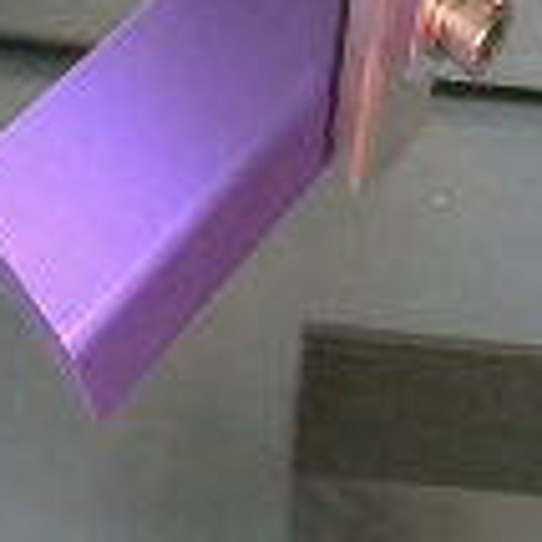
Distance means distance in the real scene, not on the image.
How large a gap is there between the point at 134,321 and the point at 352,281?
20.4 centimetres

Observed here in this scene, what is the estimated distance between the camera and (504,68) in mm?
368

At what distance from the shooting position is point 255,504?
0.935 ft

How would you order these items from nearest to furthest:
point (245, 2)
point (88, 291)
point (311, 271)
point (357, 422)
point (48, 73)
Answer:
point (88, 291) → point (245, 2) → point (357, 422) → point (311, 271) → point (48, 73)

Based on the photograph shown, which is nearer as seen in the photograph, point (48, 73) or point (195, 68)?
point (195, 68)

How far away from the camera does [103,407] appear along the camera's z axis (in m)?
0.138

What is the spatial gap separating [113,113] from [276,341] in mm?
181

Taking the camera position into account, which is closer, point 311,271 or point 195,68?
point 195,68

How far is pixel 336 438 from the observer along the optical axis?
0.282 metres

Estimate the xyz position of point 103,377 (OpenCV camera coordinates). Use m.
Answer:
(-0.028, 0.013, 0.133)

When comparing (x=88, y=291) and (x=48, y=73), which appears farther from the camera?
(x=48, y=73)

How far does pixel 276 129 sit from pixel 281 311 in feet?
0.595

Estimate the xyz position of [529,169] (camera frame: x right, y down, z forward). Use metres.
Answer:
(0.116, -0.035, 0.360)

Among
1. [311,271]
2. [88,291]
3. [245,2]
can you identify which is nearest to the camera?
[88,291]

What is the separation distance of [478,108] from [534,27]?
0.121 ft

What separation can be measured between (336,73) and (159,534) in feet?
0.558

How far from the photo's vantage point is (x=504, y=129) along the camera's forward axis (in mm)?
370

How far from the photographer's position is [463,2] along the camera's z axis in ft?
0.400

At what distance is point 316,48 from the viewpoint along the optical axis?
14.7 cm

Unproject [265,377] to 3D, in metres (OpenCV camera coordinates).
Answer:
(-0.002, 0.030, 0.306)

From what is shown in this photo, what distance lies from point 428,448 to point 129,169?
0.583ft

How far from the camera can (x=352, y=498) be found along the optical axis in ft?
0.924

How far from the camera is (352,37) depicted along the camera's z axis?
0.134 meters
